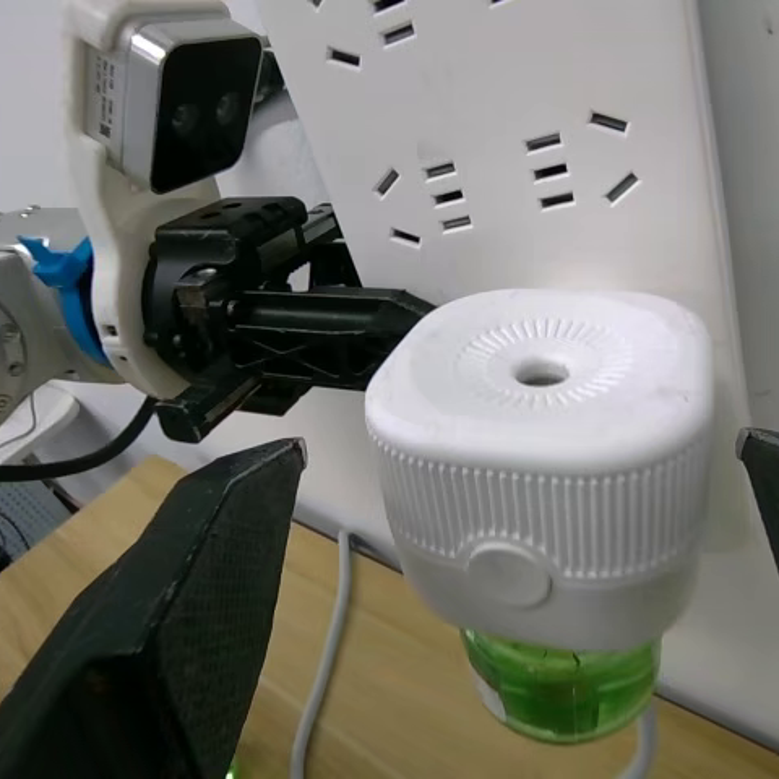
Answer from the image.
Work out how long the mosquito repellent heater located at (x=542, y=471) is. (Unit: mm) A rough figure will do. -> 95
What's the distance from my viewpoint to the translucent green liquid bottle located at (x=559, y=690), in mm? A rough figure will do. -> 124
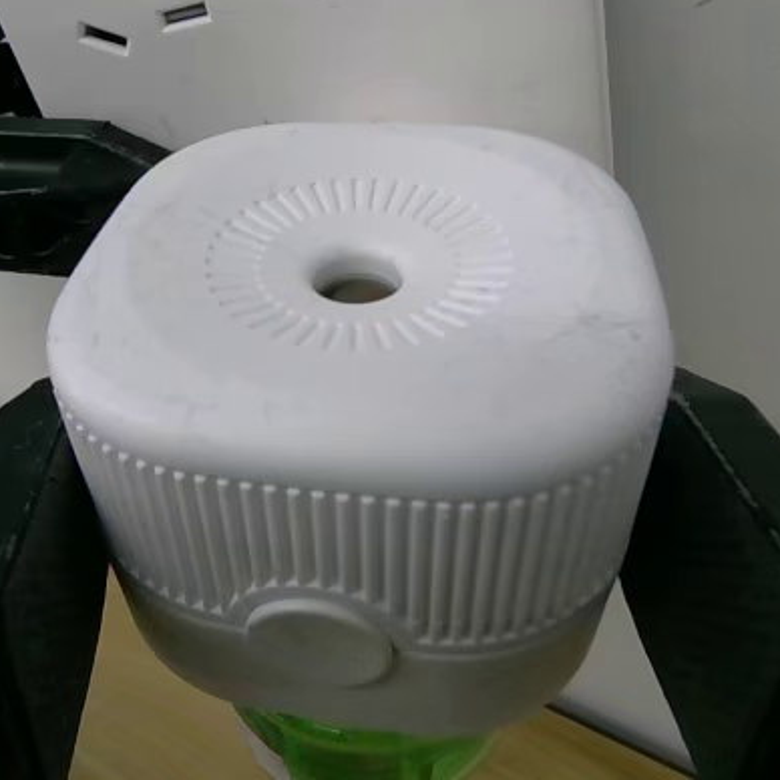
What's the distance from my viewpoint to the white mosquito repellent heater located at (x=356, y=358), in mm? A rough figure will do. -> 66
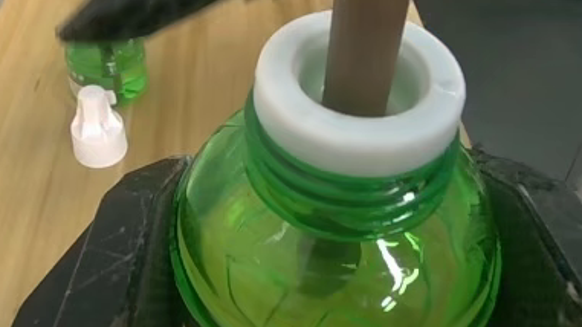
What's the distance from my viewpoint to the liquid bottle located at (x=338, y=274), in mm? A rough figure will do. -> 69
